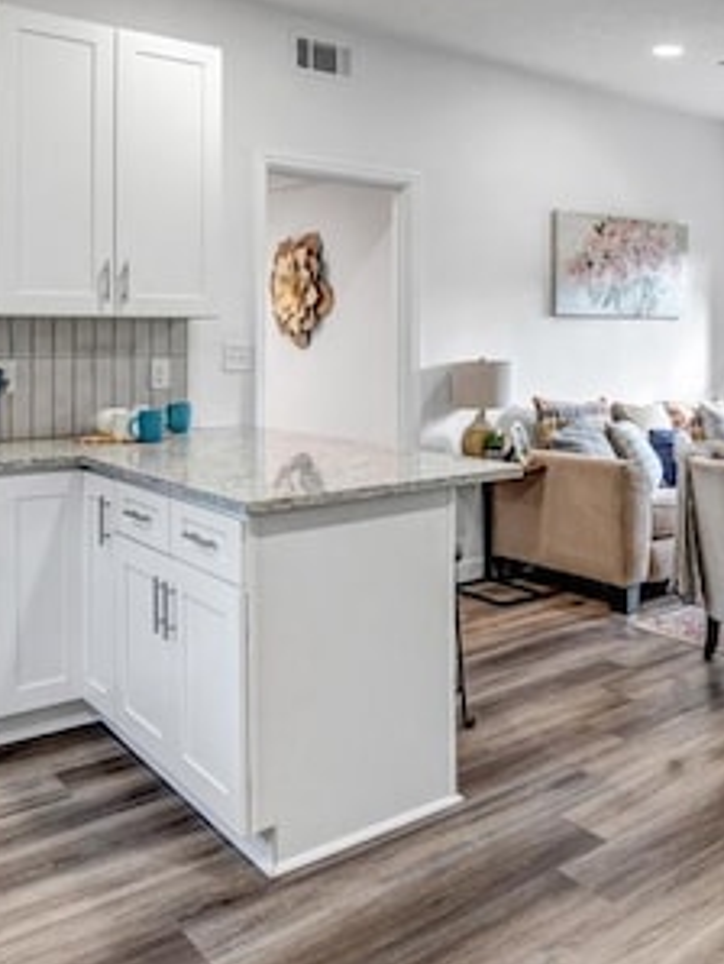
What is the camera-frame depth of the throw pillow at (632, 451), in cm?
495.7
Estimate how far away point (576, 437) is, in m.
4.973
